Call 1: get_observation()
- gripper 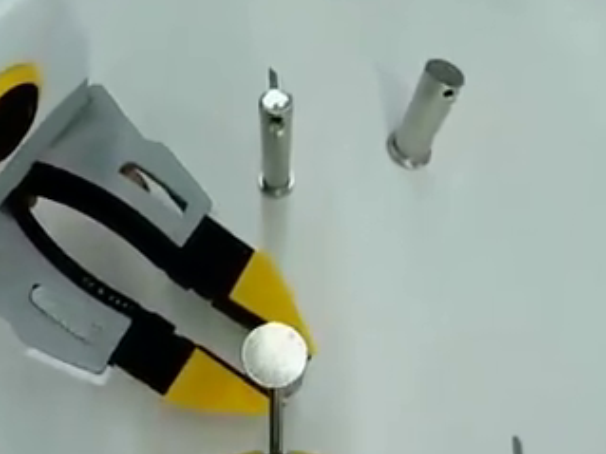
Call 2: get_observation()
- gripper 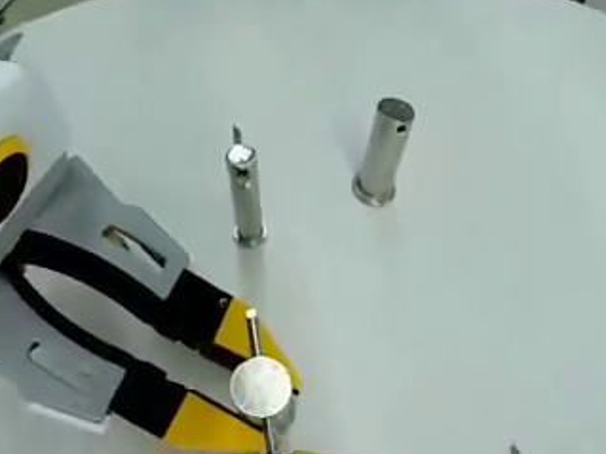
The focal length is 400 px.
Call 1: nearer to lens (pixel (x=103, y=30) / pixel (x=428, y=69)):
pixel (x=428, y=69)
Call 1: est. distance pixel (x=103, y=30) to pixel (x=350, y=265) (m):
0.26
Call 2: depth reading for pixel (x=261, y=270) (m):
0.21
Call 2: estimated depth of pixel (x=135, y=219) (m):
0.14
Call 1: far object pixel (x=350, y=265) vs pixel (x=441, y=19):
pixel (x=441, y=19)
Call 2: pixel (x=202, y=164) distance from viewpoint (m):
0.25
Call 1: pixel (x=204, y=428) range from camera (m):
0.16
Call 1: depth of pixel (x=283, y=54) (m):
0.25
